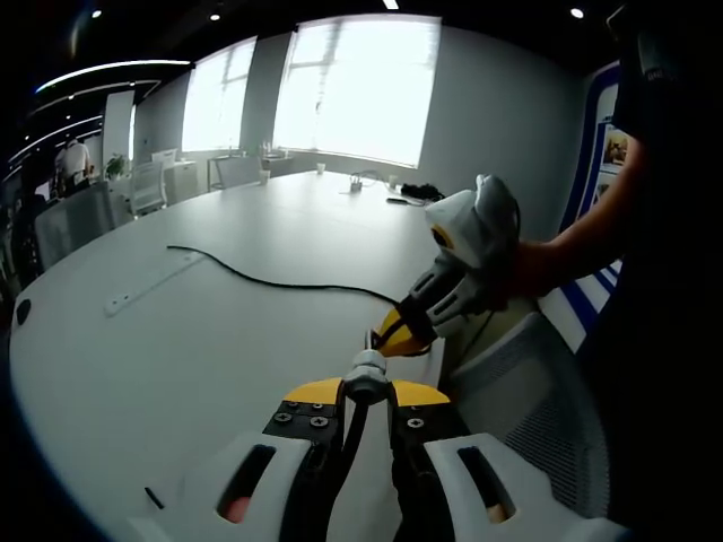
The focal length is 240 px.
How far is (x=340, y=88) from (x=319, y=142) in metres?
0.725

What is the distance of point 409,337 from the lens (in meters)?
0.224

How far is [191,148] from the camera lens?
10.412ft

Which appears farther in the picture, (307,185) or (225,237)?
(307,185)

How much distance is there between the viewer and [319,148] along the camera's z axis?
2535 mm

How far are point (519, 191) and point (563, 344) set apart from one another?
2.231 metres

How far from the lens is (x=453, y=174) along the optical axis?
6.692 feet

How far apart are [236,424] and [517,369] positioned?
0.345 meters

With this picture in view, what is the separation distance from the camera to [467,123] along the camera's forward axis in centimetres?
176.4

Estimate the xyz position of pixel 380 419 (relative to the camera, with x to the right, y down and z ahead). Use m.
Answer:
(0.019, 0.182, 0.257)

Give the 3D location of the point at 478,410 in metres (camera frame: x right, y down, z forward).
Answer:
(0.150, 0.182, 0.253)

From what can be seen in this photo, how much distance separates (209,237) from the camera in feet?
1.967

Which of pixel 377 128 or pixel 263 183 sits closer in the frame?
pixel 263 183

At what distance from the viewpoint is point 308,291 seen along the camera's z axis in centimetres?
46.5

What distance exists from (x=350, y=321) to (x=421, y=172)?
7.038ft

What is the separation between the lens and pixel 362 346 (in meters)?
0.365

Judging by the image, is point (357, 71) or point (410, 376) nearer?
point (410, 376)

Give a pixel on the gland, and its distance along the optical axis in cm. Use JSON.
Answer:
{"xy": [367, 376], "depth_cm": 10.7}
